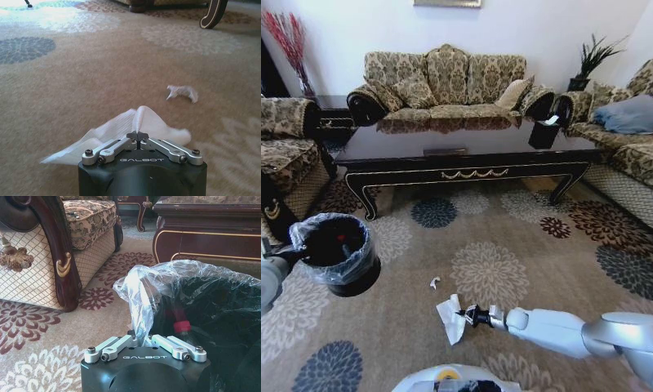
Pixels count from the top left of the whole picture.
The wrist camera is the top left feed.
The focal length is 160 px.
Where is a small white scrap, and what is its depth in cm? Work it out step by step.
Pixel: (183, 92)
Edge pixels: (169, 91), (197, 95)
Size in the image = sqrt((197 - 169)**2 + (95 - 91)**2) = 28 px
True size ~ 6.3 cm
Depth = focal length * true size / size in the image = 160 * 6.3 / 28 = 36.0 cm
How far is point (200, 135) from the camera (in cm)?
28.1
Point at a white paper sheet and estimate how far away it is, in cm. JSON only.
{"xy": [122, 130], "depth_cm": 27.5}
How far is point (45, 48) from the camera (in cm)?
56.7
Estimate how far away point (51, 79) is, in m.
0.41
